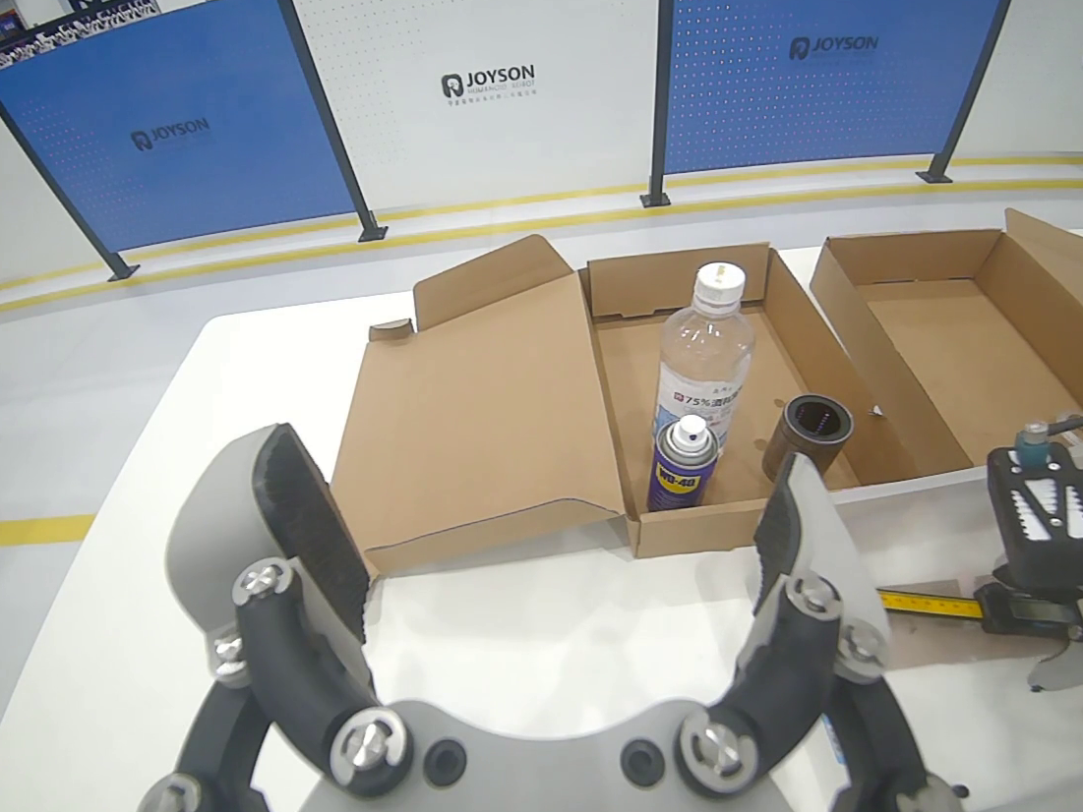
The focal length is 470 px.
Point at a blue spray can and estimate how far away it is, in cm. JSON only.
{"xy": [686, 451], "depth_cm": 31.6}
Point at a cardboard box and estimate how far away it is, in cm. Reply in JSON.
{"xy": [494, 426], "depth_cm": 42.4}
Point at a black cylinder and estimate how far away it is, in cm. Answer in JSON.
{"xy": [812, 426], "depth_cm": 37.7}
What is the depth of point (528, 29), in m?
1.871
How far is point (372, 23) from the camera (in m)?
1.819
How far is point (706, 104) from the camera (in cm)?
211.0
